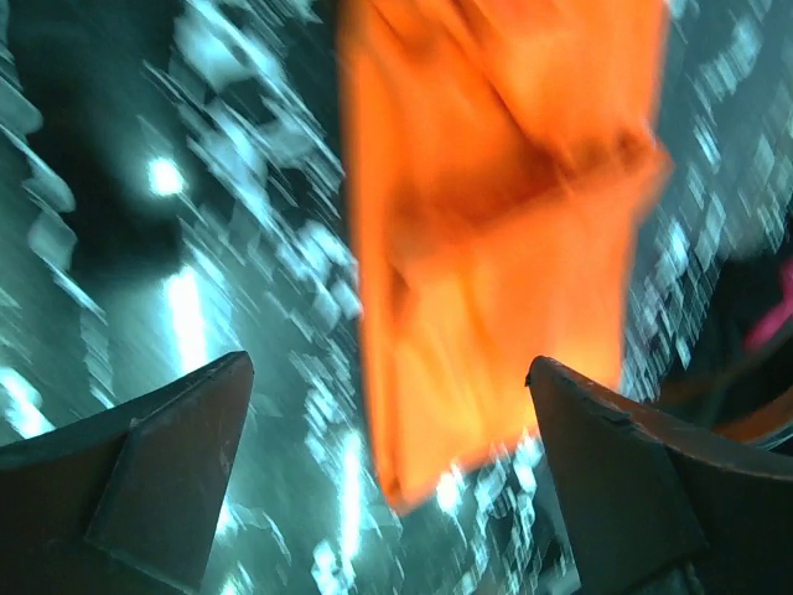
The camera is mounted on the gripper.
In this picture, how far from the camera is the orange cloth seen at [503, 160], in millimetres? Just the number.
238
